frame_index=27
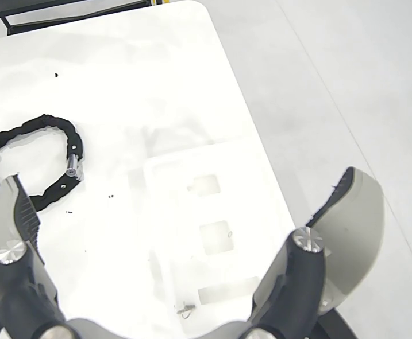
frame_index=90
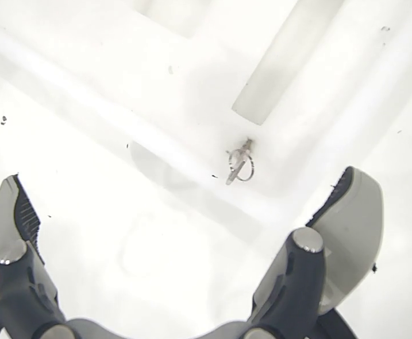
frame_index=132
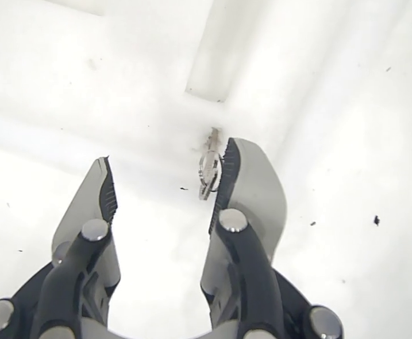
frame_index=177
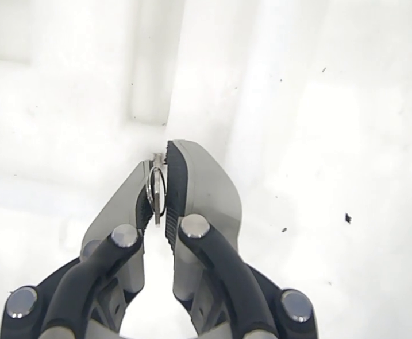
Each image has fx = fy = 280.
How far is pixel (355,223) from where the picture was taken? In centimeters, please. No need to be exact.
20
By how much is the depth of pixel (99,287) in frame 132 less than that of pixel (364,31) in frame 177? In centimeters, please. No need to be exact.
8
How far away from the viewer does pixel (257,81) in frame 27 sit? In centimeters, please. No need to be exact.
128
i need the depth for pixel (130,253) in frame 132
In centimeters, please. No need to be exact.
22
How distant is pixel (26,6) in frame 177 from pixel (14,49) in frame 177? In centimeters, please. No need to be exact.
2
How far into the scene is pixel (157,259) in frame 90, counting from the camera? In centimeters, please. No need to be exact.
25
